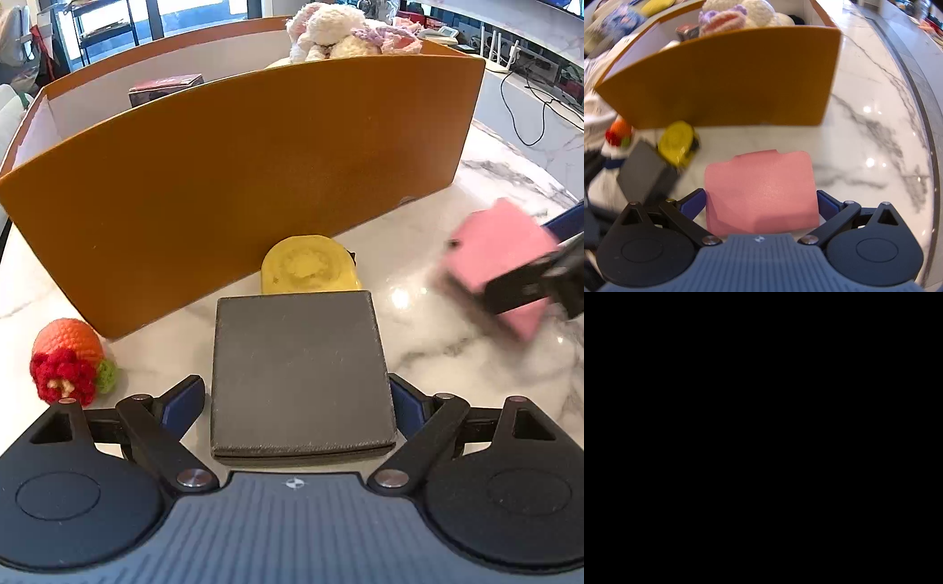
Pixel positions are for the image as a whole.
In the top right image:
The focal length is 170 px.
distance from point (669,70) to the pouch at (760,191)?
Roughly 126 mm.
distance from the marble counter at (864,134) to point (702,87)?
Roughly 178 mm.
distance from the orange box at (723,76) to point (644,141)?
Roughly 129 mm.
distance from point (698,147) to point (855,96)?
Roughly 212 mm.
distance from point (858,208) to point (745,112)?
Roughly 133 mm.
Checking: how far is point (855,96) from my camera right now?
Roughly 192 mm.
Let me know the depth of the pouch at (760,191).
Roughly 118 mm.
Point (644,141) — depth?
Roughly 169 mm.
